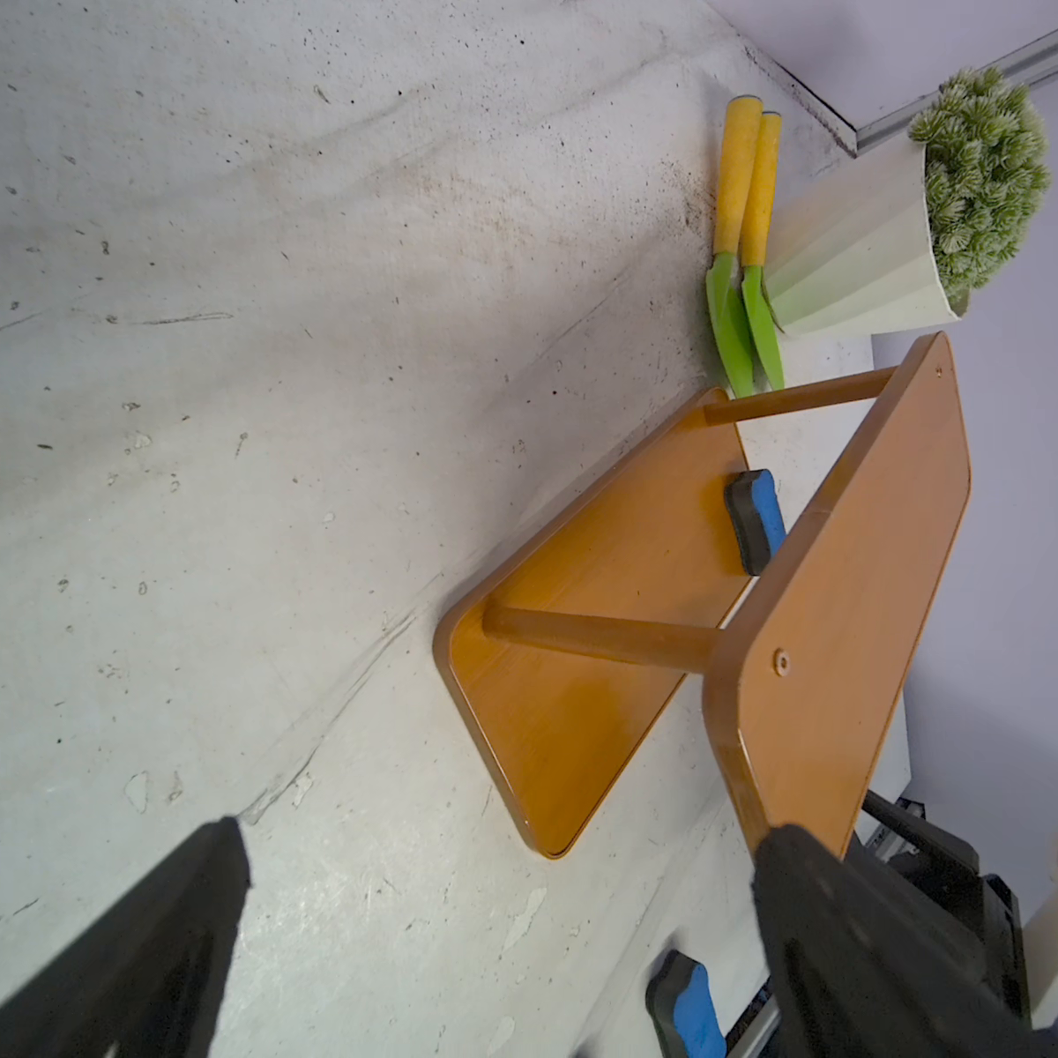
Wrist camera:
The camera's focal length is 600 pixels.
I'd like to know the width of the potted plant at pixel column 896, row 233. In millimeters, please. 125 mm.
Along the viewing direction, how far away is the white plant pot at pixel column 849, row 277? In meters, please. 0.448 m.
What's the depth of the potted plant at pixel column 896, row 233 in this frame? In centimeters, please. 41.3 cm.
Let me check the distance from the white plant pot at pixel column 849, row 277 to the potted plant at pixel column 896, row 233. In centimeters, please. 4.0 cm.
